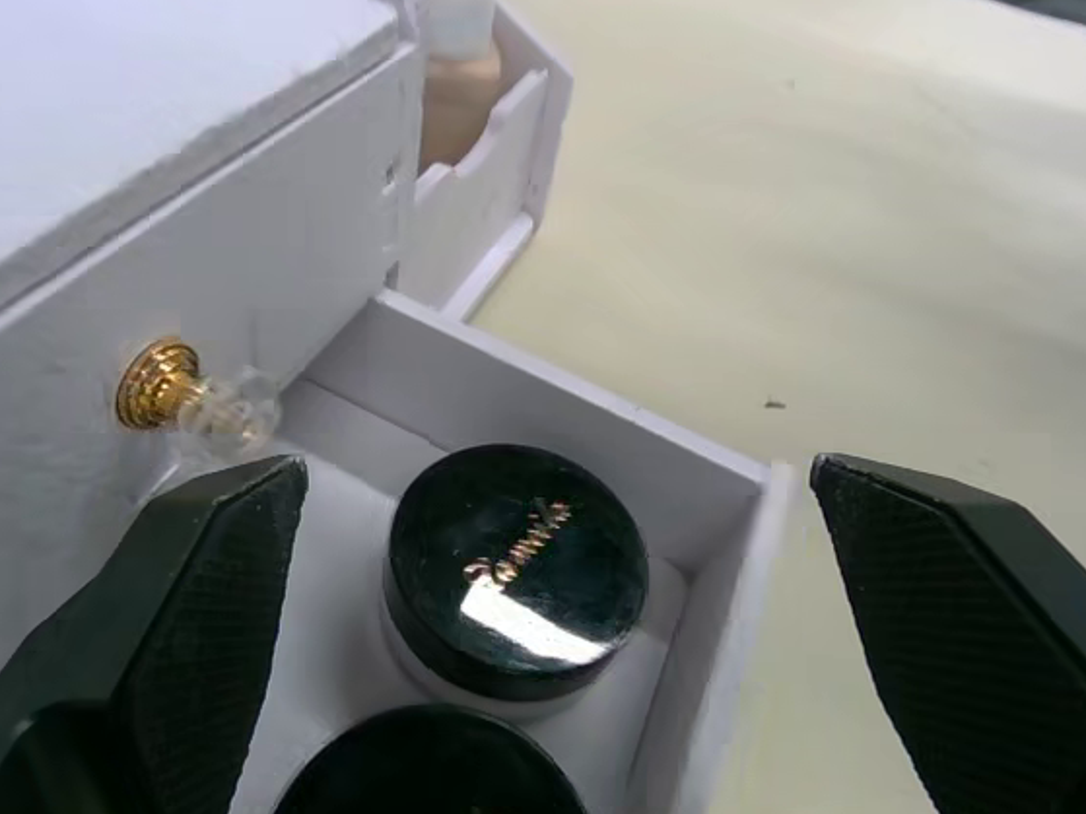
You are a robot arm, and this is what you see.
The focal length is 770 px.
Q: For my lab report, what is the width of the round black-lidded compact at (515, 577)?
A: The real width of the round black-lidded compact at (515, 577) is roughly 51 millimeters.
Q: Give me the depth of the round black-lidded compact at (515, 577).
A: The round black-lidded compact at (515, 577) appears at a camera distance of 151 millimeters.
